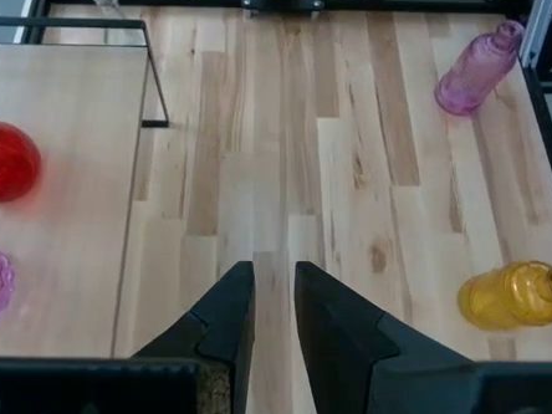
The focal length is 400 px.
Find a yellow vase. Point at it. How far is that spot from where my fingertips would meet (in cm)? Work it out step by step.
Where the fingertips would meet: pixel (279, 280), depth ≈ 11.0 cm
Yellow vase: pixel (526, 294), depth ≈ 38.0 cm
Ahead = object depth − fingertip depth = 38.0 − 11.0 = 27.0 cm
Right of the fingertips ≈ 26.1 cm
Down from the fingertips ≈ 6.1 cm
Straight-line distance = √(ahead² + right² + down²) = √(27.0² + 26.1² + 6.1²) = 38.0 cm
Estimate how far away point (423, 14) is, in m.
0.642
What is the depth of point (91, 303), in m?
0.322
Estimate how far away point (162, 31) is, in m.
0.617
